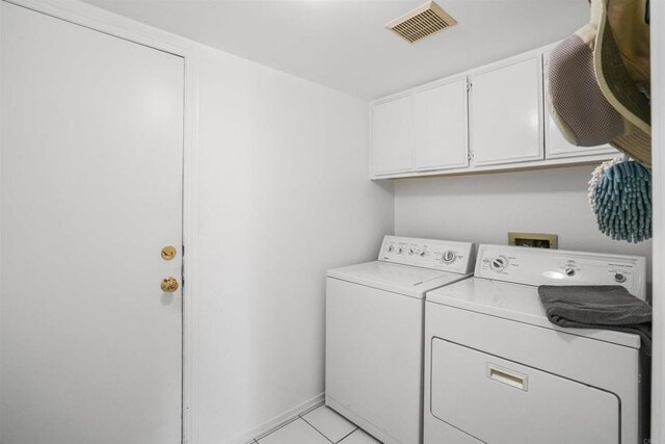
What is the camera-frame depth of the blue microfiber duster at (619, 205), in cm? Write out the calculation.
Edge pixels: (623, 156), (623, 241)
Physical size across the line of sight: about 16.4 cm
Size in pixels = 241 - 156 = 85 px
Focal length: about 300 px
Depth = focal length * physical size / size in pixels = 300 * 16.4 / 85 = 57.9 cm
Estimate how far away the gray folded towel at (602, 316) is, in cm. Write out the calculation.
Edge pixels: (538, 290), (652, 326)
Physical size across the line of sight: about 42.1 cm
Size in pixels = sqrt((652 - 538)^2 + (326 - 290)^2) = 120 px
Depth = focal length * physical size / size in pixels = 300 * 42.1 / 120 = 105.2 cm
